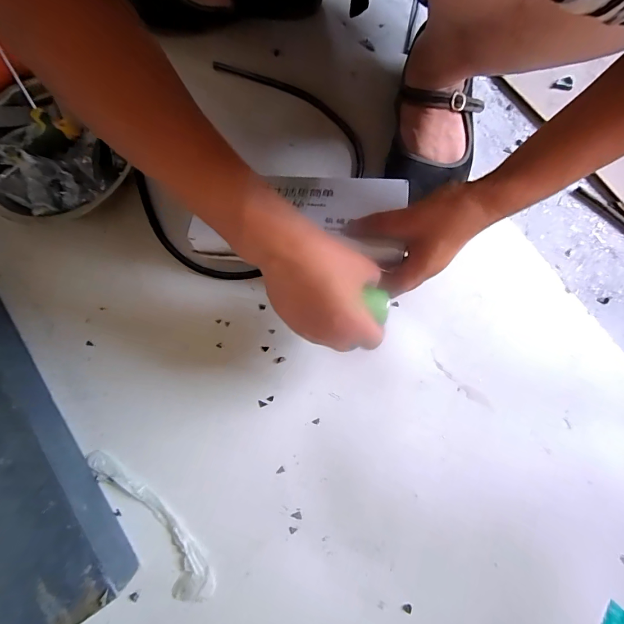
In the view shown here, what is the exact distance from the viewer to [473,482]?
1.260 ft

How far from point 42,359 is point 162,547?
0.792 feet

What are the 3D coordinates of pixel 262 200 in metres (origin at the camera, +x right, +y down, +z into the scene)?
(-0.033, -0.074, 0.238)

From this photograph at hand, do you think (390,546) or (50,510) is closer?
(50,510)

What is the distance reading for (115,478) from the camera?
1.239 ft

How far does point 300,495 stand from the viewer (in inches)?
15.14

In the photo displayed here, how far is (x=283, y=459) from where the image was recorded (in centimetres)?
38.9

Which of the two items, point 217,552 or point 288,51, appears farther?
point 288,51

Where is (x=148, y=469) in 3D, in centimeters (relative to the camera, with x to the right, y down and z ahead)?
(-17.1, 16.5, 37.9)

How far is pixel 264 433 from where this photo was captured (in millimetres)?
393

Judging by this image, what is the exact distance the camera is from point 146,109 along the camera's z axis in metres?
0.220

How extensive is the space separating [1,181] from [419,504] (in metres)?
0.565

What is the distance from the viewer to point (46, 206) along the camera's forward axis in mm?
374

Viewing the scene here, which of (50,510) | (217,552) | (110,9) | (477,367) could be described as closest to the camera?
(110,9)

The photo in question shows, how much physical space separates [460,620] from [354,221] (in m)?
0.415

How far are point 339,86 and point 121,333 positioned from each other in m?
0.417

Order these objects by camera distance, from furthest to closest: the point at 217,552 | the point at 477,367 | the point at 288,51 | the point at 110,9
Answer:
the point at 288,51 → the point at 477,367 → the point at 217,552 → the point at 110,9

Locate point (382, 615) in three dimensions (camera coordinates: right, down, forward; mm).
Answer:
(72, 309, 368)

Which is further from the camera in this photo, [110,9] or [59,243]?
[59,243]

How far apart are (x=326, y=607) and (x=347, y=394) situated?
0.214 meters

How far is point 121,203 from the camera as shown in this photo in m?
0.437

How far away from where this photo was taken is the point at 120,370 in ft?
1.315

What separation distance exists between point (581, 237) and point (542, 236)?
51 millimetres
